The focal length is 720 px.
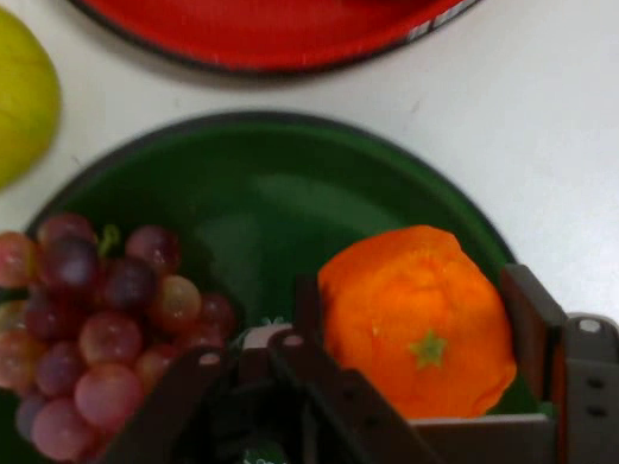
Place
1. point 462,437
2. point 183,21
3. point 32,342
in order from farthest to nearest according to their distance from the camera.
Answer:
point 183,21, point 32,342, point 462,437

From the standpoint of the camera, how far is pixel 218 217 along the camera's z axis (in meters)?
0.295

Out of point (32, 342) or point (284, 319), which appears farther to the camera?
point (284, 319)

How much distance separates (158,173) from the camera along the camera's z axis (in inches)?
11.23

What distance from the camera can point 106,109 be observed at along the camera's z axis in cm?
30.5

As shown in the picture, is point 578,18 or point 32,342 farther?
point 578,18

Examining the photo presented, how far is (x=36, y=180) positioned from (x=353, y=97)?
0.139 m

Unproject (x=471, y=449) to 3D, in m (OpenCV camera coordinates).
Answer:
(0.024, 0.033, 0.111)

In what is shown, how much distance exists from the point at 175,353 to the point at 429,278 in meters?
0.113

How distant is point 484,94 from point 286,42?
0.083 meters

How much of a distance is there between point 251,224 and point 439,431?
0.616 feet

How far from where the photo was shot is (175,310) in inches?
10.34

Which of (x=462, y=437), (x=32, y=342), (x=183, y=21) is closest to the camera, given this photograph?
(x=462, y=437)

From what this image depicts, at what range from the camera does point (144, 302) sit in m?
0.255

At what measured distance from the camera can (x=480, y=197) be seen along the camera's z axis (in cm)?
29.4

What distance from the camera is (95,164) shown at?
28.2 centimetres

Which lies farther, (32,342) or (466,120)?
(466,120)

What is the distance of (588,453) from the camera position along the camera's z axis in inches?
3.96

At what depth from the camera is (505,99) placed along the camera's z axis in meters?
0.293

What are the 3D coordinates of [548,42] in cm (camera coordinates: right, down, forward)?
(9.6, -7.7, 29.2)

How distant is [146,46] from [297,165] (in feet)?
0.239

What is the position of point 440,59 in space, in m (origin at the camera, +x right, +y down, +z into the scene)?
(0.053, -0.071, 0.295)

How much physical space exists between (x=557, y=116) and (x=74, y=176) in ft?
0.636
